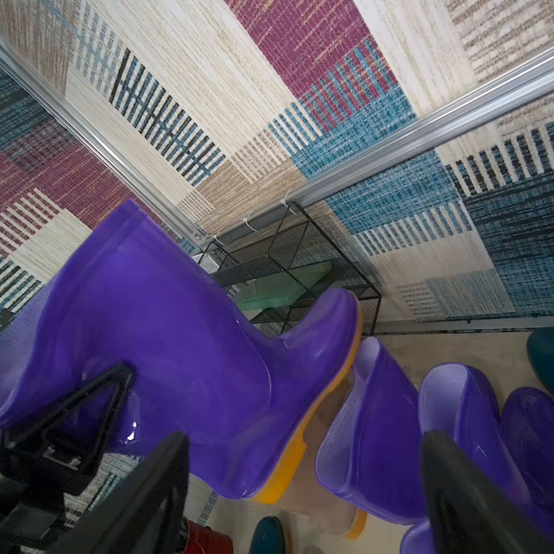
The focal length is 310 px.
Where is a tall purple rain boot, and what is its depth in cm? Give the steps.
Pixel: (130, 304)
Edges: (25, 306), (306, 423)
Span in the image = √((306 - 25)² + (423 - 306)²) = 304 px
Actual span ≈ 24.6 cm
Depth = focal length · actual span / span in the image = 310 · 24.6 / 304 = 25.1 cm
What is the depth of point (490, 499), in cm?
6.7
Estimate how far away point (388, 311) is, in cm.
75.3
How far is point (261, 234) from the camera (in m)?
0.673
